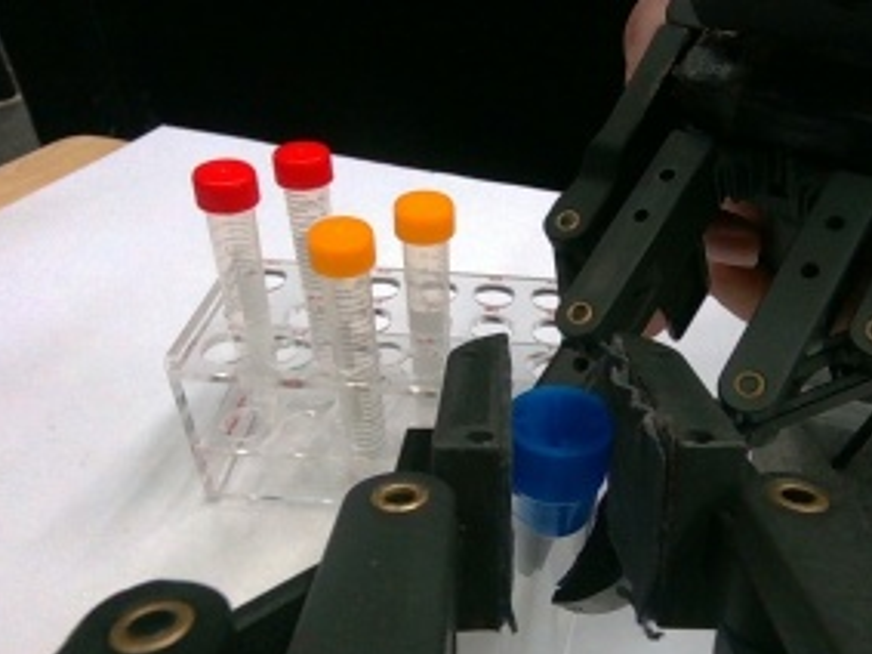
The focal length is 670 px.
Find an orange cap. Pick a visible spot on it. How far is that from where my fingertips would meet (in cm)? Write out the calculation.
Where the fingertips would meet: pixel (553, 415), depth: about 11.4 cm
Orange cap: pixel (340, 239), depth: about 20.8 cm
Ahead = object depth - fingertip depth = 20.8 - 11.4 = 9.4 cm
Right of the fingertips: about -5.8 cm
Down from the fingertips: about -4.9 cm
Straight-line distance = sqrt(ahead^2 + right^2 + down^2) = sqrt(9.4^2 + (-5.8)^2 + (-4.9)^2) = 12.1 cm
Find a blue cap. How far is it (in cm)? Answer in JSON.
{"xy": [562, 414], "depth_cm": 10.3}
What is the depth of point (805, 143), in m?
0.127
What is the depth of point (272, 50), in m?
1.045
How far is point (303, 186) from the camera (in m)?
0.243
